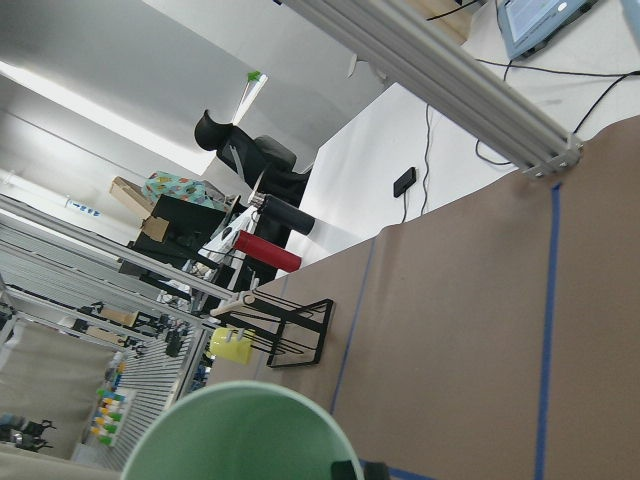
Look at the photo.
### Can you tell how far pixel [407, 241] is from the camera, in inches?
28.7 inches.

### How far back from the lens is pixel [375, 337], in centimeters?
68.5 centimeters.

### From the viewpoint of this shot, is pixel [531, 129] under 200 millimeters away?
Nope.

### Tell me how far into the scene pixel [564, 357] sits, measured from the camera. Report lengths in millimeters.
436 millimeters.

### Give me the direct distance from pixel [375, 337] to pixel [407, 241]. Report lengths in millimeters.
159 millimeters.

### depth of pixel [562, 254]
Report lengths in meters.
0.487 meters.

